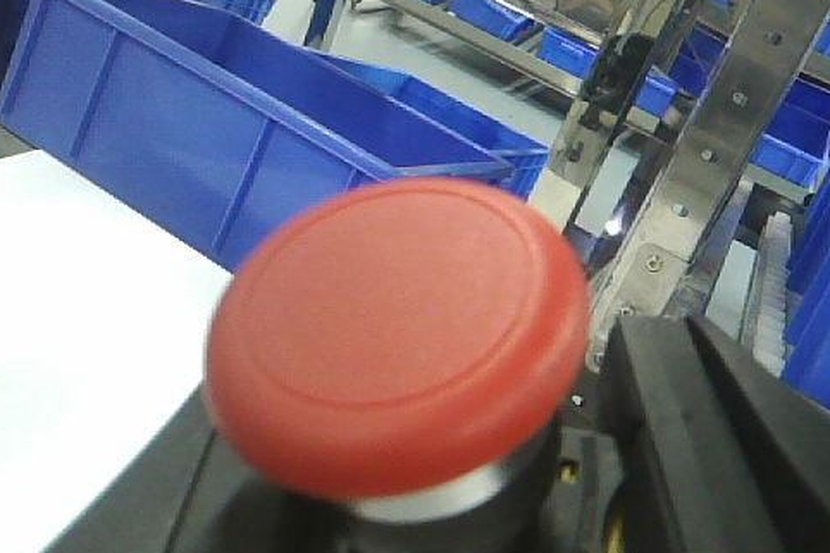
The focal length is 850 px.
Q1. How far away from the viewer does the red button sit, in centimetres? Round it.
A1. 8

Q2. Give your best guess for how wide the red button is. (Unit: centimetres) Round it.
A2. 4

